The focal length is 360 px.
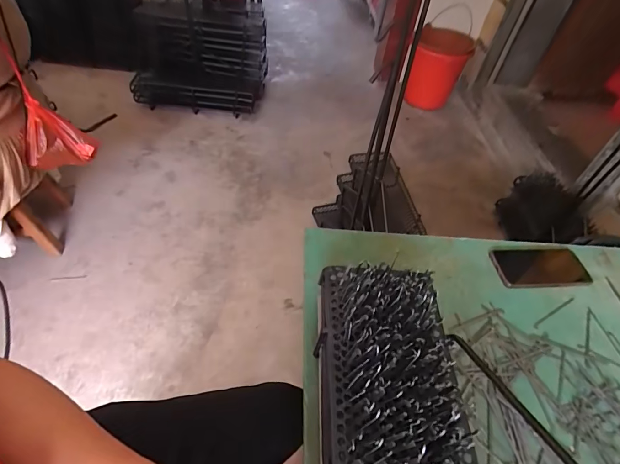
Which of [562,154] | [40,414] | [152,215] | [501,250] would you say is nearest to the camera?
[40,414]

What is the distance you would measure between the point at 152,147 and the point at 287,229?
0.833 metres

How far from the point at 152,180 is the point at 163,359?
0.826 metres

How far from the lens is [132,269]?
1249 millimetres

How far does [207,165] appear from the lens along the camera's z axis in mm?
1671

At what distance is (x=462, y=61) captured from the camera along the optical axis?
2038 mm

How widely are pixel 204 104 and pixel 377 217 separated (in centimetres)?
132.9

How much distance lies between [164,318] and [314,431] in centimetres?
86.7

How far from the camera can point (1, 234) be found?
3.637 feet

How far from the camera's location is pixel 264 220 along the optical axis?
152.5 cm

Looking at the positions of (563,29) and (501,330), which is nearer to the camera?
(501,330)

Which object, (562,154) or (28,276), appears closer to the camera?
(28,276)

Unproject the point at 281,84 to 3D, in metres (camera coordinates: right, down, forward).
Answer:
(-0.191, -0.983, 2.398)

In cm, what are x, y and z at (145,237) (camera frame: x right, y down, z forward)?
(-62.6, 2.2, 136.9)

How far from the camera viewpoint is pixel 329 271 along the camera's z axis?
478 mm

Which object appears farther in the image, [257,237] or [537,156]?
[537,156]

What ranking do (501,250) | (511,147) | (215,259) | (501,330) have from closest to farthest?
1. (501,330)
2. (501,250)
3. (215,259)
4. (511,147)

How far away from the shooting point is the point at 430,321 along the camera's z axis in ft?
1.310

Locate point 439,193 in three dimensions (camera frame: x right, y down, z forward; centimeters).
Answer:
(66.1, -19.7, 183.4)

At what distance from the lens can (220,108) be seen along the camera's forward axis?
194.5cm

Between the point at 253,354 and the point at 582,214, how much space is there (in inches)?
51.04

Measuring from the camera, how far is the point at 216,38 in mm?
1872

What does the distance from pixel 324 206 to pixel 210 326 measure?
65.1 centimetres
